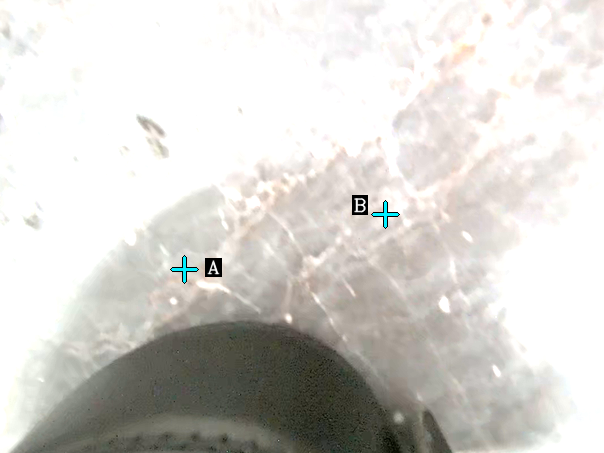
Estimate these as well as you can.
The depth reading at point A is 0.100 m.
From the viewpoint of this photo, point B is 0.083 m away.
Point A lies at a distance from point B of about 0.051 m.
